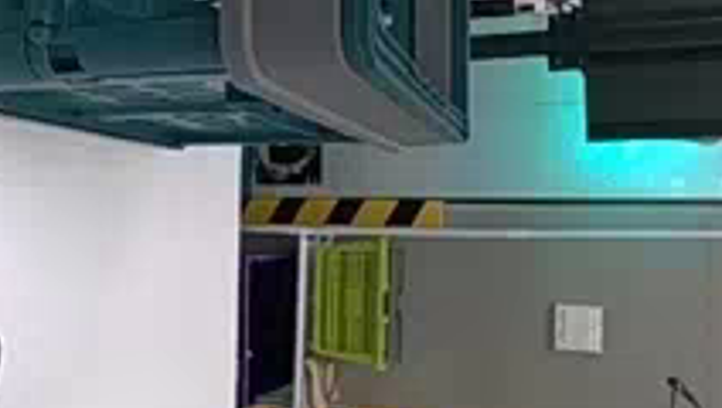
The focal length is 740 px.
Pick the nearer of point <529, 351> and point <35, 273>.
point <35, 273>

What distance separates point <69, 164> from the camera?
0.48 m

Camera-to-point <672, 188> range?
2.14 m

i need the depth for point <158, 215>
0.60 m

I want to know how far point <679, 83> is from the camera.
1.46 m

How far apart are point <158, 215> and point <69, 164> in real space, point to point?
0.13 m

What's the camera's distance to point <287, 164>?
2.47 m

